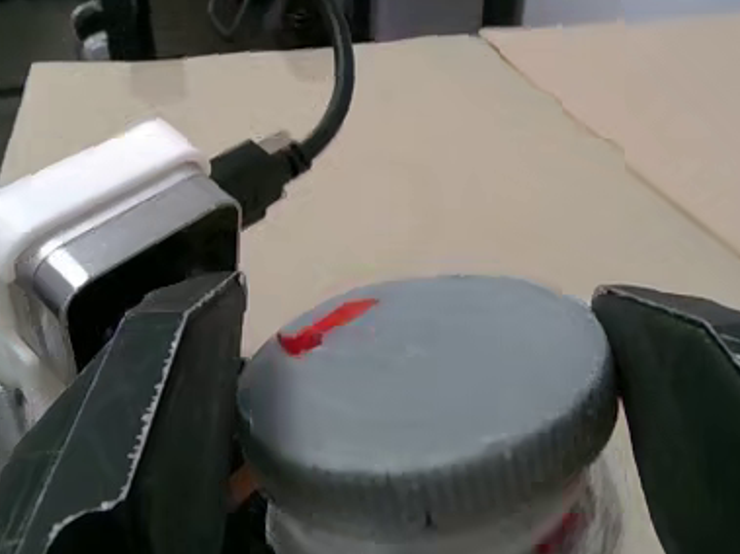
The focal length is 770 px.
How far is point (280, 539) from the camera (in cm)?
9.6
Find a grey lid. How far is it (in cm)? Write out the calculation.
Location: (450, 406)
Edge pixels: (240, 426), (612, 381)
Size in pixels = sqrt((612 - 240)**2 + (426 - 381)**2) = 375 px
Physical size ~ 4.4 cm
Depth = focal length * physical size / size in pixels = 770 * 4.4 / 375 = 9.0 cm
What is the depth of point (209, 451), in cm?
8.4
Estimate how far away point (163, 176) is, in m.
0.145
